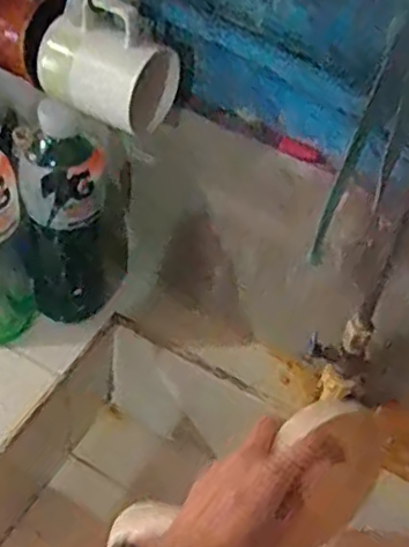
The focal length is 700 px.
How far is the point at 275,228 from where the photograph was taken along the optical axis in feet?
2.50

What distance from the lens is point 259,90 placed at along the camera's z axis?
678 millimetres

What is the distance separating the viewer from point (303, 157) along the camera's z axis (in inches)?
27.23

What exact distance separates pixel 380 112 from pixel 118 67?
216mm

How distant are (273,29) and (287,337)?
14.61 inches

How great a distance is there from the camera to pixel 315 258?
70.7cm

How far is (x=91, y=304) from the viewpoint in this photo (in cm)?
88.9

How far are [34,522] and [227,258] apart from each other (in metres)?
0.45

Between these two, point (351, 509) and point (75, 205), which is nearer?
point (351, 509)

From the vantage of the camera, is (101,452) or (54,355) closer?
(54,355)

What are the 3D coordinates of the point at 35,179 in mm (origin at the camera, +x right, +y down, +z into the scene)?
(-169, -93, 704)

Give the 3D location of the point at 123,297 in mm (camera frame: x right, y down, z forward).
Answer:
(-105, 31, 901)

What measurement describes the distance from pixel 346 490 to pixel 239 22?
407 millimetres

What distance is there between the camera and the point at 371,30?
570mm

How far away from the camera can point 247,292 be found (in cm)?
84.9

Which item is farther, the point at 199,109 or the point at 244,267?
the point at 244,267

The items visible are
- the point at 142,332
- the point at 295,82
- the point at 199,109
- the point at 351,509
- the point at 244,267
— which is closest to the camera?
the point at 351,509

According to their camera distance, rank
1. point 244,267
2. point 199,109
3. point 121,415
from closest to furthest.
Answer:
point 199,109 < point 244,267 < point 121,415

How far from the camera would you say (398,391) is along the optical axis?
0.80 meters

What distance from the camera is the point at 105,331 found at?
0.89 m

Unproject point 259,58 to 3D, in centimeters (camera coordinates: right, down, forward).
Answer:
(4.8, -19.1, 65.3)

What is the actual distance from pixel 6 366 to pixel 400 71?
1.761 feet

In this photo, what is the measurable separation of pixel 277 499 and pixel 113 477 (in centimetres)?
62.5
